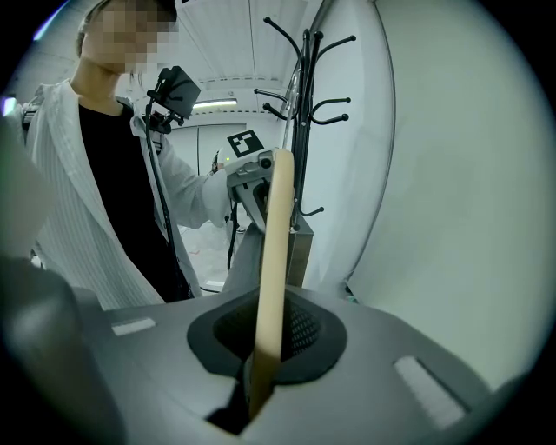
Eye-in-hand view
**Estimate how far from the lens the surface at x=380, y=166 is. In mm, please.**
Maybe 542 mm.

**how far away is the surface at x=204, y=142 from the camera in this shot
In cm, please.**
Depth: 385.3 cm.

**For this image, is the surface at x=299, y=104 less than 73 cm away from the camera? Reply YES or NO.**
YES

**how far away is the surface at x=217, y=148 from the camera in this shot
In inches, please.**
It's 156.3 in away.

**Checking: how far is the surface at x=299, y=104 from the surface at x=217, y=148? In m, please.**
About 4.763 m apart.

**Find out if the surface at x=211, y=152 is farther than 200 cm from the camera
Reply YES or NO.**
YES

